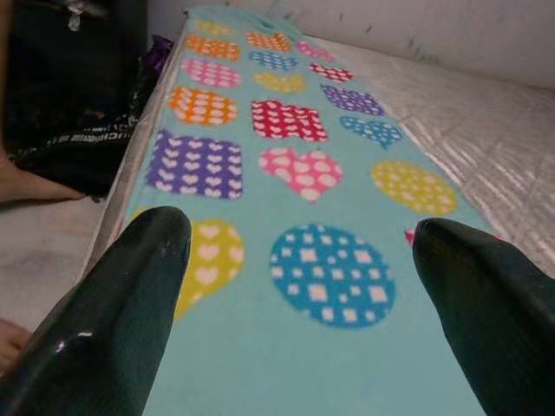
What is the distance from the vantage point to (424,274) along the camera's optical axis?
9.8 cm

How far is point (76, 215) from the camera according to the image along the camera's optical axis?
2.909 ft

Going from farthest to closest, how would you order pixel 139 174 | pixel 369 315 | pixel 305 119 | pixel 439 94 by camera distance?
pixel 439 94 > pixel 305 119 > pixel 139 174 > pixel 369 315

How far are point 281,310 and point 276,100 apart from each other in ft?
1.555

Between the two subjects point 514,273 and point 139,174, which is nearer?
point 514,273

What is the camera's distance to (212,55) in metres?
0.791

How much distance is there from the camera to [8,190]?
2.613 ft

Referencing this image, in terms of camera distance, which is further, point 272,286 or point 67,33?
point 67,33

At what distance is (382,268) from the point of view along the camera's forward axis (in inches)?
14.96

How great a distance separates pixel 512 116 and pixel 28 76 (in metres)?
1.313

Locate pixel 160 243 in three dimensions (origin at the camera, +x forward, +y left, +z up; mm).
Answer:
(80, 27, -8)

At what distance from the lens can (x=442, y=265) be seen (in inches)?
3.43

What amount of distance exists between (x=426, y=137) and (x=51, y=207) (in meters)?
0.901

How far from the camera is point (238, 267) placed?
1.096ft

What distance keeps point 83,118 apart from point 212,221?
83.7cm

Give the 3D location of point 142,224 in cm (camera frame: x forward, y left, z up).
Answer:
(8.6, 3.4, -0.4)

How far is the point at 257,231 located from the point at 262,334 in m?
0.122

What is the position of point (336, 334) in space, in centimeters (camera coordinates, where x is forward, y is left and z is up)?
(30.0, -4.8, -10.7)

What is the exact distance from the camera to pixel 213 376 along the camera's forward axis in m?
0.249

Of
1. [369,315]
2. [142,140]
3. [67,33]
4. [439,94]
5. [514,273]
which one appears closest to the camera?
[514,273]

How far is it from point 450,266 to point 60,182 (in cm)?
102.1

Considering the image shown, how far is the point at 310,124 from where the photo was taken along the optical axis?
0.628 metres

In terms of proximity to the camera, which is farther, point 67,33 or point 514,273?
point 67,33
